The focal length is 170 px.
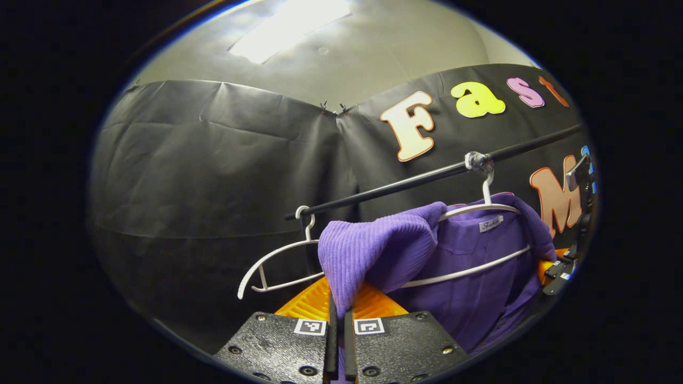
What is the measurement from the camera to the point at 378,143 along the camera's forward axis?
743mm

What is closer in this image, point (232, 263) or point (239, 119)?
point (232, 263)

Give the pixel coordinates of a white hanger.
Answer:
(487,193)

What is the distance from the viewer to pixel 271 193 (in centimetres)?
47.5

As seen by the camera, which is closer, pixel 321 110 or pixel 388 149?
pixel 388 149

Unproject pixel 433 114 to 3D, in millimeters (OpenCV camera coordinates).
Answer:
(381, -372, 560)

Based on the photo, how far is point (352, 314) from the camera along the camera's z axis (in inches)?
2.93

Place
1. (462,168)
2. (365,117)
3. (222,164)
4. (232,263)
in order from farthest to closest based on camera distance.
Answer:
(365,117), (222,164), (232,263), (462,168)

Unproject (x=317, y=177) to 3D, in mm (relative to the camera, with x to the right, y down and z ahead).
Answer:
(-91, -70, 638)

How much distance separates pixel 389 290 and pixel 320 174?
1.909ft

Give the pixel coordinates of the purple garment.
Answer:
(469, 277)

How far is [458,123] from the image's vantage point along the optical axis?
48.9 centimetres

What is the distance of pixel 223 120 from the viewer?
0.408m

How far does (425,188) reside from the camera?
58.0cm

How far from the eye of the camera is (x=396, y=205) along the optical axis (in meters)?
0.650

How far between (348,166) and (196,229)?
2.278ft

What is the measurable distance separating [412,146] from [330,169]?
36.2 cm

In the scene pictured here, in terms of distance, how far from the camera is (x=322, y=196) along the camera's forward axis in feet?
2.054

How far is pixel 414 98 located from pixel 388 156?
1.102 feet
